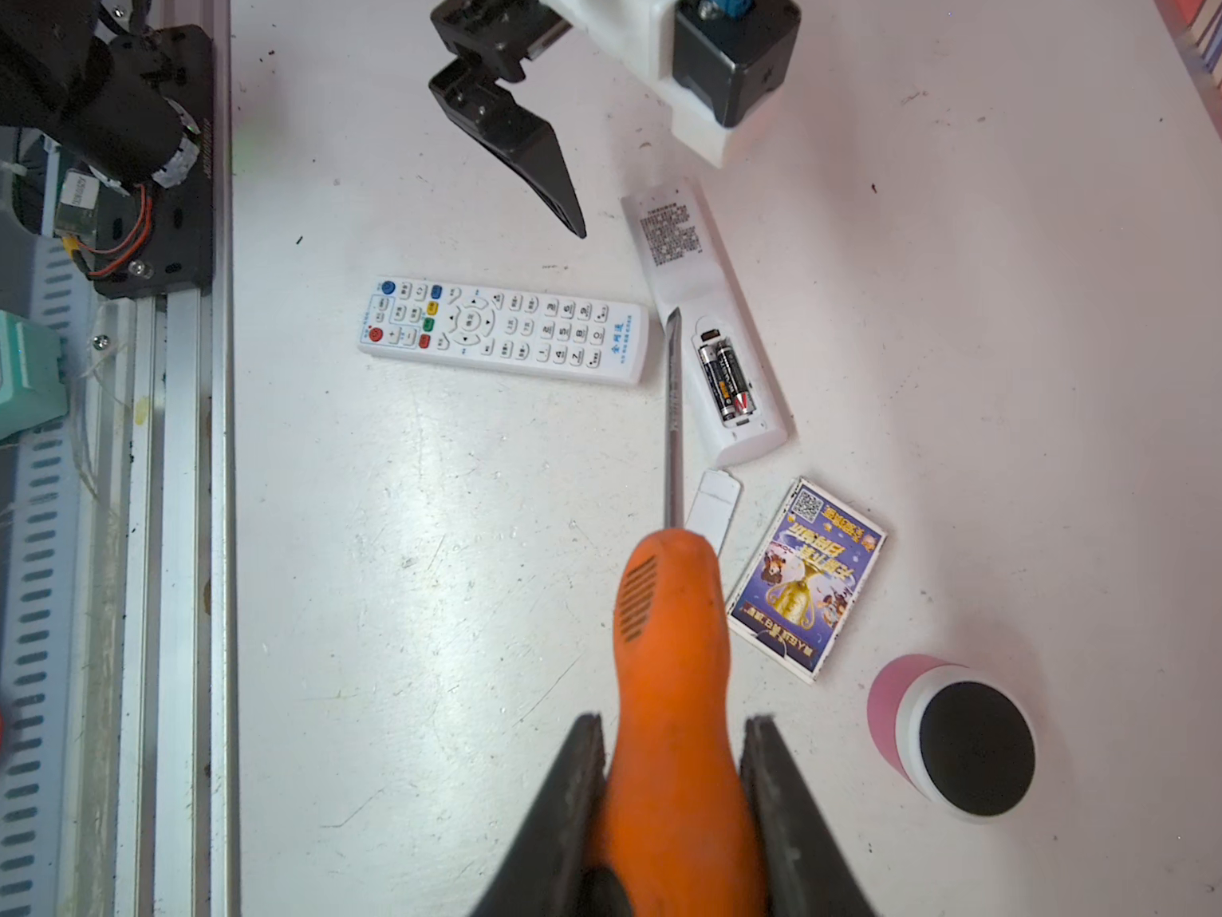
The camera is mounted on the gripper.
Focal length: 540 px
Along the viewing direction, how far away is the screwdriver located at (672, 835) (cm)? 7 cm
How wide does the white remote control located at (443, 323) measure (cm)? 5 cm
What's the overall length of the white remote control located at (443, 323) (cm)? 18 cm
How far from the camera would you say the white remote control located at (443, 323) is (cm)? 34 cm
